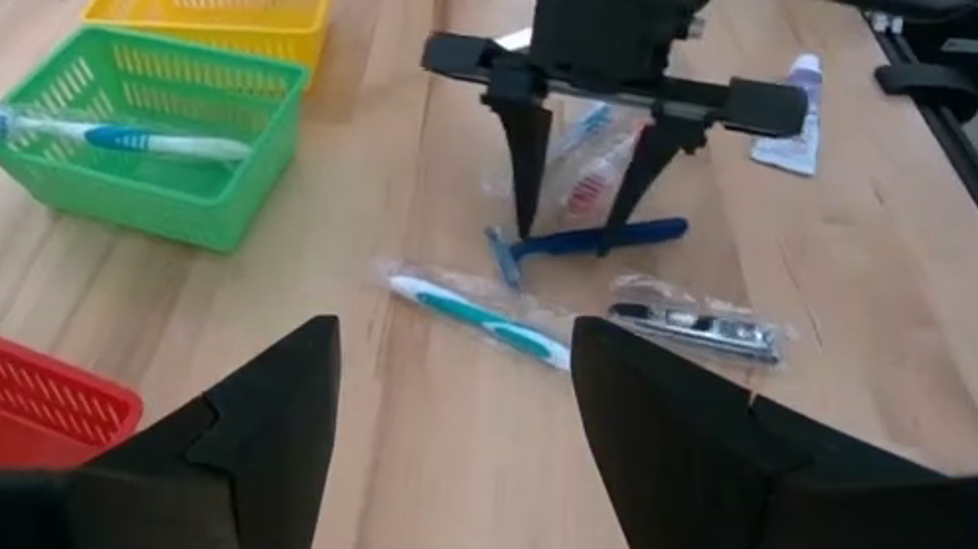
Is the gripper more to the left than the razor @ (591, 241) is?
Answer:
yes
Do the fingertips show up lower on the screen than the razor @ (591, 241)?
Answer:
yes
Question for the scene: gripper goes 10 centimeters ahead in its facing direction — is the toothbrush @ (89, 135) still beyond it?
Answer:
yes
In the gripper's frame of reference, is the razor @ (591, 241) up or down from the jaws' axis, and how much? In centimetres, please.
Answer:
down 6.6 centimeters
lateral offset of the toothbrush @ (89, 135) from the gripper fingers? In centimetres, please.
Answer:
left 18.0 centimeters
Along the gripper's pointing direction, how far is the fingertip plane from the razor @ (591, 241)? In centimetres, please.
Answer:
23.3 centimeters
